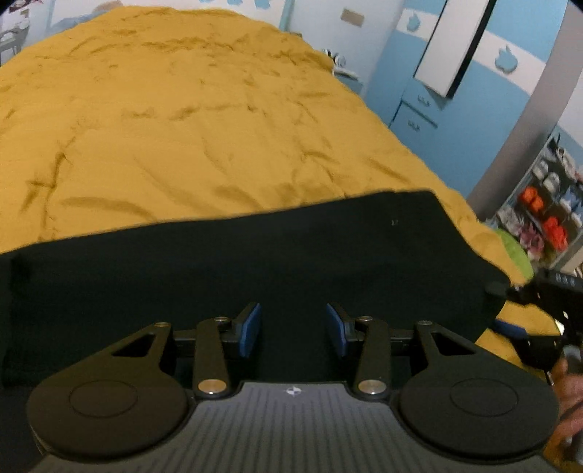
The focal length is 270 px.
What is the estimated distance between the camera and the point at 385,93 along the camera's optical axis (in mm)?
1876

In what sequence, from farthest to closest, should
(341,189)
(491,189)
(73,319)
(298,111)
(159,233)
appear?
(491,189)
(298,111)
(341,189)
(159,233)
(73,319)

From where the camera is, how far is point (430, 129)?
1.527 m

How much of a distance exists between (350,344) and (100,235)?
7.86 inches

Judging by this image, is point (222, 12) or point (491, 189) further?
point (491, 189)

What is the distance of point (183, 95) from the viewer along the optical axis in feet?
1.466

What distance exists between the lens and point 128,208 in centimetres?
23.0

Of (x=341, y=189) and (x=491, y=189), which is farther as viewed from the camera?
(x=491, y=189)

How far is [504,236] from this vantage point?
3.792ft

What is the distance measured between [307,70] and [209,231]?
0.932 meters

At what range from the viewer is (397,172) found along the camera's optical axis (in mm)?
409

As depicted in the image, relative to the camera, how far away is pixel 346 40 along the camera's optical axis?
1.657 metres

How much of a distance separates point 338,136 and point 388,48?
199.2 cm

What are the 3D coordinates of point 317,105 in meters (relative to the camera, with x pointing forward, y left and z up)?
(0.582, -0.054, 0.321)

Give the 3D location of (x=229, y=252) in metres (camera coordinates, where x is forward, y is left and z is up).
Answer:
(0.205, 0.049, -0.007)

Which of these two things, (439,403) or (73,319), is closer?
(439,403)

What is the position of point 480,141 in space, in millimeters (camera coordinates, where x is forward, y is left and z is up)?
(1184, -1029, 565)

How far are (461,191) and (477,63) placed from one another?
2.594 feet

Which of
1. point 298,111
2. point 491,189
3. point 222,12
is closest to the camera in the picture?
point 298,111

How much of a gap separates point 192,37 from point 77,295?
1.168 meters

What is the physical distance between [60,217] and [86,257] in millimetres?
92

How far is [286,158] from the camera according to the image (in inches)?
13.40

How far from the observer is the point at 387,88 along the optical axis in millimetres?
1844
